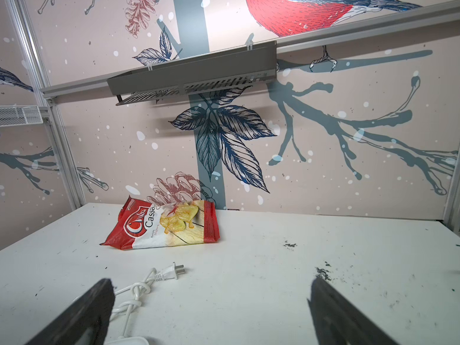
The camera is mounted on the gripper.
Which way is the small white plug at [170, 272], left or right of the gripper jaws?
Left.
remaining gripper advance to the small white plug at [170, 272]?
20.4 cm.
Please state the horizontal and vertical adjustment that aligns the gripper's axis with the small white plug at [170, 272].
7.7 cm to the left, then 24.6 cm down.
